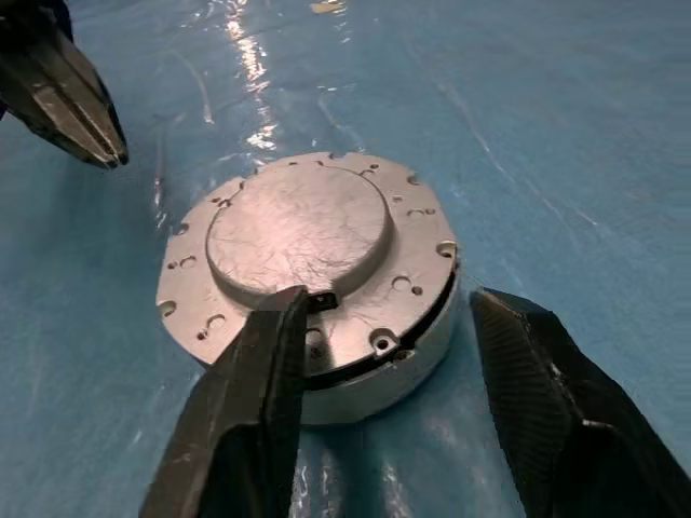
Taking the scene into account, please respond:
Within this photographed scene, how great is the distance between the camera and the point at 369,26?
0.340 m

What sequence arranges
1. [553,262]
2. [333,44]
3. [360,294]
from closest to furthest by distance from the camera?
[360,294] < [553,262] < [333,44]

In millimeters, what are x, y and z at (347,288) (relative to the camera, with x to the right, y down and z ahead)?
(1, 7, 112)

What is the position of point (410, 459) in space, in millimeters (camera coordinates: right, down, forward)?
(20, 58, 124)

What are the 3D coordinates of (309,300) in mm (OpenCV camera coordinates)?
(-8, 10, 107)

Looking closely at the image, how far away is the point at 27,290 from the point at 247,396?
0.629 feet

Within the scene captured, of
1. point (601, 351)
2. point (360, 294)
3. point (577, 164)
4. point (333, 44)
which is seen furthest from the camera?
point (333, 44)

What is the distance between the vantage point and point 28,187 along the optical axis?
261 millimetres

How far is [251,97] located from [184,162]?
0.073m

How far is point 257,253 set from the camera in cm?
11.9

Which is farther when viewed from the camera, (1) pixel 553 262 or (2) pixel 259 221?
(1) pixel 553 262

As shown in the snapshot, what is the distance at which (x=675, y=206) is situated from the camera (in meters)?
0.176

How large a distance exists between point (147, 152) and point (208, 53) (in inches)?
5.43

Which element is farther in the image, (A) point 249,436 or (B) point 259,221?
(B) point 259,221

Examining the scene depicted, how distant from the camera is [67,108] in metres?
0.139

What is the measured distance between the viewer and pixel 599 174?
0.195m

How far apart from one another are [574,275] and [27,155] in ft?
1.107

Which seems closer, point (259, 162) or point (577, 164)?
point (577, 164)

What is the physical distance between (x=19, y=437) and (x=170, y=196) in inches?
5.04

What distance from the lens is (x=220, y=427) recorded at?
6.0cm

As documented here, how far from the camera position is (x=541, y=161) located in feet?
0.675

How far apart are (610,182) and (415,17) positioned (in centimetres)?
22.7

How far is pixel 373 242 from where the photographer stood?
4.51 inches
